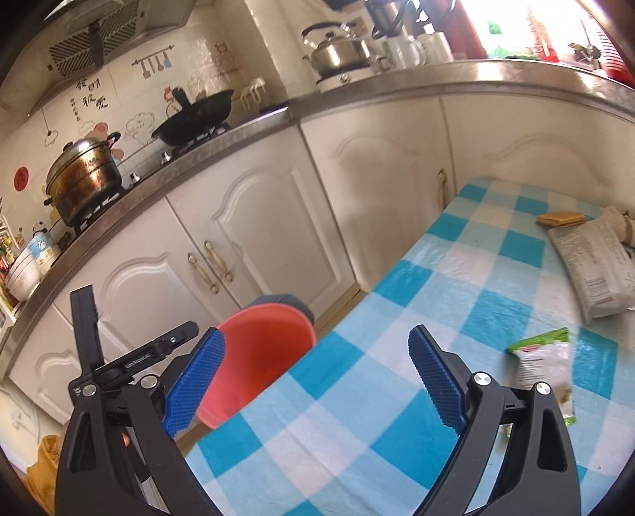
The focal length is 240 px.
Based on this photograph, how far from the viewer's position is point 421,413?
0.13 m

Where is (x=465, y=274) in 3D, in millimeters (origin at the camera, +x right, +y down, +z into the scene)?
(147, 11, 214)

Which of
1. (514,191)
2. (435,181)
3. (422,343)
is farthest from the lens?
(435,181)

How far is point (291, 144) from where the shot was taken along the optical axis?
0.63 meters

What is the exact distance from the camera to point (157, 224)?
0.47 meters

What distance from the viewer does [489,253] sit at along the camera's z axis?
0.729 ft

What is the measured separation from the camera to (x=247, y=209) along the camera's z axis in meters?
0.61

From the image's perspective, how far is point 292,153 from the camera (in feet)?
2.11

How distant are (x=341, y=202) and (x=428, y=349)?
671 millimetres

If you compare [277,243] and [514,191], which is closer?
[514,191]

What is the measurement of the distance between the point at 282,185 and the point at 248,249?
20.2cm

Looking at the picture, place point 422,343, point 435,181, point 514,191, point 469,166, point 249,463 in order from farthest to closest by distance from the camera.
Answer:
point 435,181 → point 469,166 → point 514,191 → point 249,463 → point 422,343

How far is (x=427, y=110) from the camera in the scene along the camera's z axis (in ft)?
1.17

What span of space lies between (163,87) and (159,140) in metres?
0.26

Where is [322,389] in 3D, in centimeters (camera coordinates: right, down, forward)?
(0.2, 10.0, 17.5)

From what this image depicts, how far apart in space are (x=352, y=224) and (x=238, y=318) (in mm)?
481

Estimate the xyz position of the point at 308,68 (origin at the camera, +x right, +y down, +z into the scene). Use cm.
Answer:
(-4.7, -86.1, 83.3)

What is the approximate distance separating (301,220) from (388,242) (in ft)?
0.88

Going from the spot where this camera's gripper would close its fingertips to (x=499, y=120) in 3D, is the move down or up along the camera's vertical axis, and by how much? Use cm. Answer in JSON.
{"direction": "up", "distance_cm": 27.0}

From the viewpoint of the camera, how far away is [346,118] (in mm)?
501

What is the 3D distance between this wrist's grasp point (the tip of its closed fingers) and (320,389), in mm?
79

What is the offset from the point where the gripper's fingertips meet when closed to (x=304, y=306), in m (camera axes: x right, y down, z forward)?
(-0.033, 0.055, 0.381)

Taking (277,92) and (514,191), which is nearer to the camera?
(514,191)

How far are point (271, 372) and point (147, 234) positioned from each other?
414mm

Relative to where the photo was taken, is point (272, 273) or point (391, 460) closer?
point (391, 460)

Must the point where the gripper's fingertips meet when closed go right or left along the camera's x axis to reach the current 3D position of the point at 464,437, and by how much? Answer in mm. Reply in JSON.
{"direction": "right", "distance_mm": 38}

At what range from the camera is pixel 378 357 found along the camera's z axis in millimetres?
183
